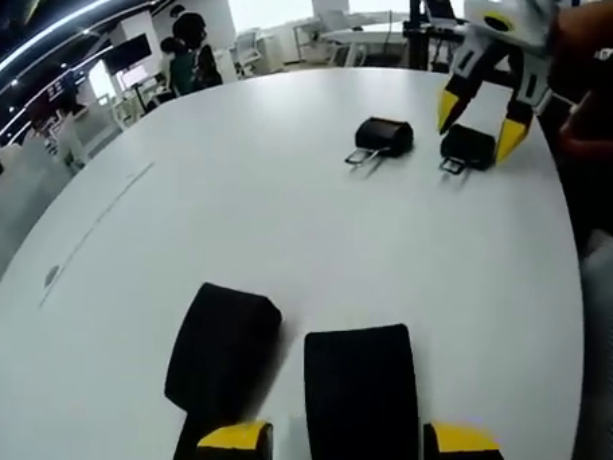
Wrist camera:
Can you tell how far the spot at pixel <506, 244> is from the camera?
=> From where the picture was taken, the spot at pixel <506, 244> is about 6.6 inches away.
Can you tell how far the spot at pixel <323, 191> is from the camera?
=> From where the picture was taken, the spot at pixel <323, 191> is about 9.8 inches away.
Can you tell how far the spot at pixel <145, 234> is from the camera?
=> From where the picture was taken, the spot at pixel <145, 234> is about 11.1 inches away.
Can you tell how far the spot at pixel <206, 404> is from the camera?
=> From where the picture was taken, the spot at pixel <206, 404> is about 4.6 inches away.
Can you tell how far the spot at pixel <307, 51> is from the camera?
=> From where the picture was taken, the spot at pixel <307, 51> is about 135.0 inches away.
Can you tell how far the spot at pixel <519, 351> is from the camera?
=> From where the picture was taken, the spot at pixel <519, 351> is about 4.5 inches away.
